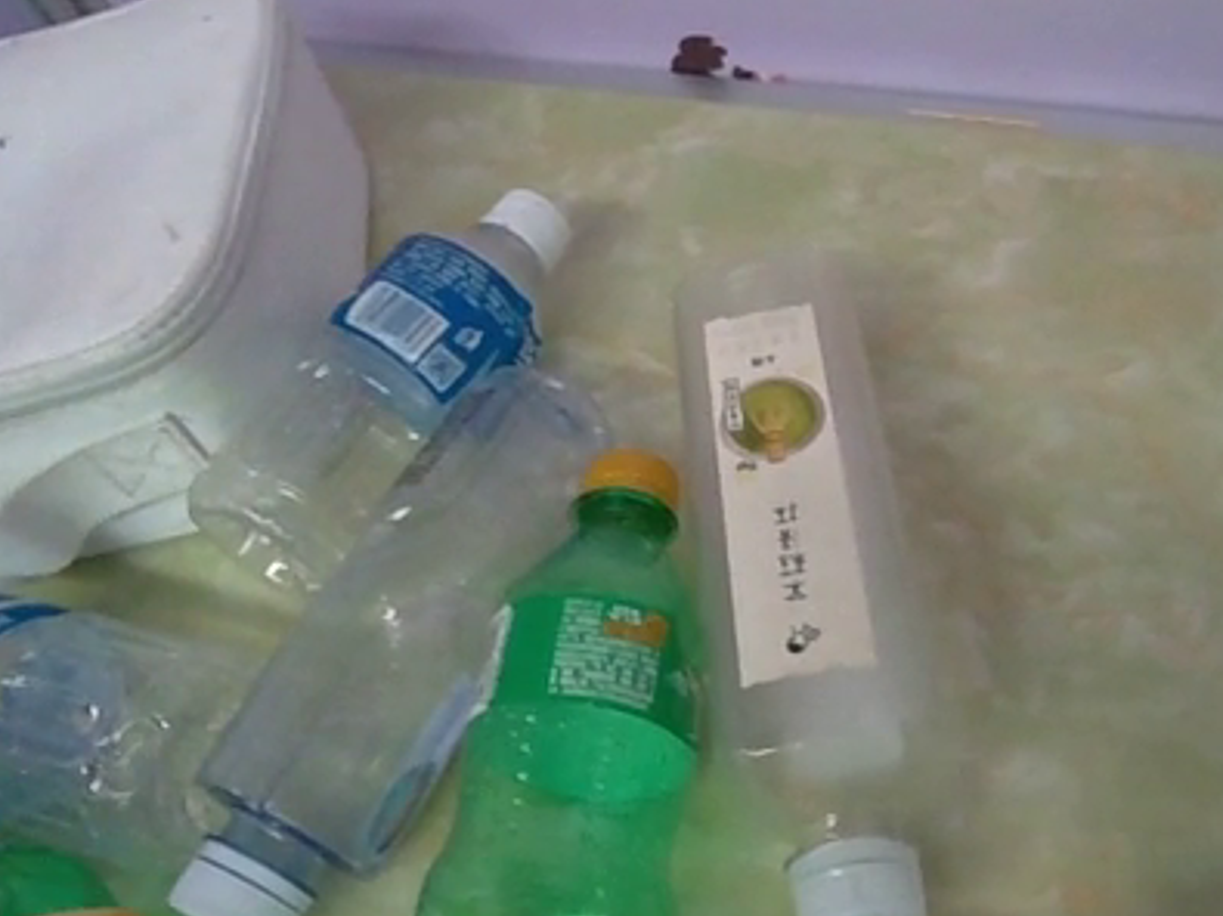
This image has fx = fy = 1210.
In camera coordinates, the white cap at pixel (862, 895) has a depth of 10.6 inches.
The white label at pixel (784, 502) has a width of 1.3 inches.
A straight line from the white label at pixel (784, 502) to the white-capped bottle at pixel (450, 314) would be 5.6 inches long.
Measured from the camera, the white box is 15.5 inches away.
